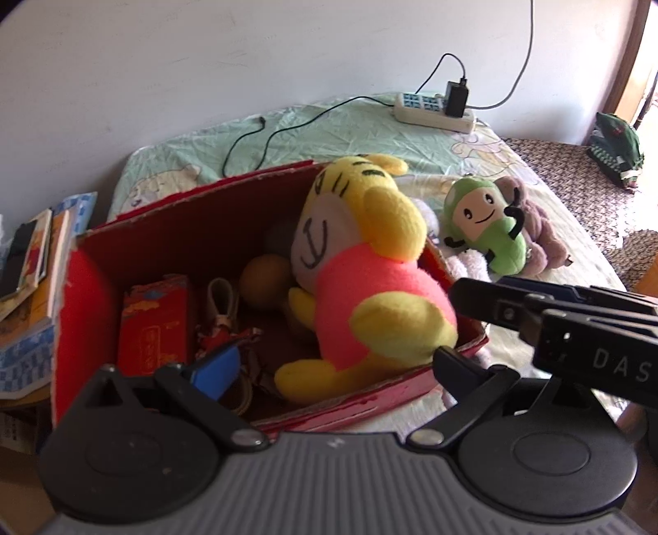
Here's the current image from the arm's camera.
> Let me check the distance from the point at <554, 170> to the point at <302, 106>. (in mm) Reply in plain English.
The distance is about 740 millimeters.
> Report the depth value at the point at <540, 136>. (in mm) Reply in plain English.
Somewhere near 875 millimeters.
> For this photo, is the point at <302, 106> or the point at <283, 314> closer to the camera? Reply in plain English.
The nearer one is the point at <283, 314>.
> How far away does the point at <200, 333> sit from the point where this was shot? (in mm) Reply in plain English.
It's about 247 millimeters away.
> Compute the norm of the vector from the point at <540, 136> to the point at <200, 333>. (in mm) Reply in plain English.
It comes to 1215 millimeters.
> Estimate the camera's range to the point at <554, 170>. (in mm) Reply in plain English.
I'd say 719 millimeters.
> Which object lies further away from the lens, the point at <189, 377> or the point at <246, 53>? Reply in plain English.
Farther: the point at <246, 53>
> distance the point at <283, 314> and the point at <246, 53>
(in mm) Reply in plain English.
Straight line: 501 millimeters.
